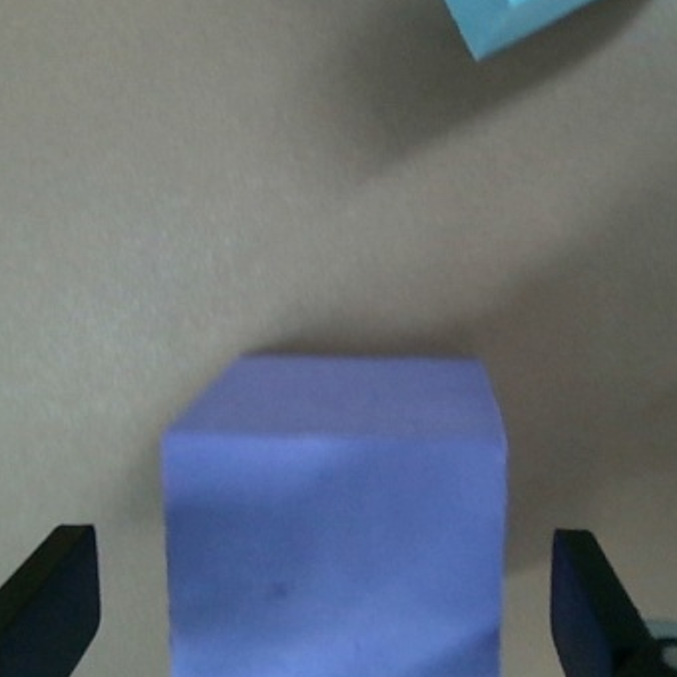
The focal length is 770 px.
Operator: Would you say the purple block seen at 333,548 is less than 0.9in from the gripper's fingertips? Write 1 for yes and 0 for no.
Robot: 0
